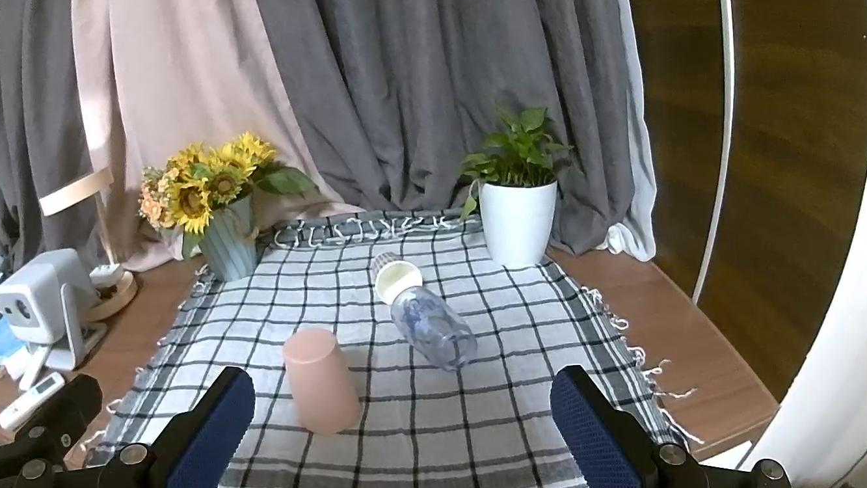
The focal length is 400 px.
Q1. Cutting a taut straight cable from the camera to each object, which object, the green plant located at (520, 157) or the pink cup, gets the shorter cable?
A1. The pink cup.

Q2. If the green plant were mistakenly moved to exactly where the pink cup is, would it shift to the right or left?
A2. Left.

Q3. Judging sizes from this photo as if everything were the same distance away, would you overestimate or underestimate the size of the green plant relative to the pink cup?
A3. Underestimate.

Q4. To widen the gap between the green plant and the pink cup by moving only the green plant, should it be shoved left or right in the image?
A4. Right.

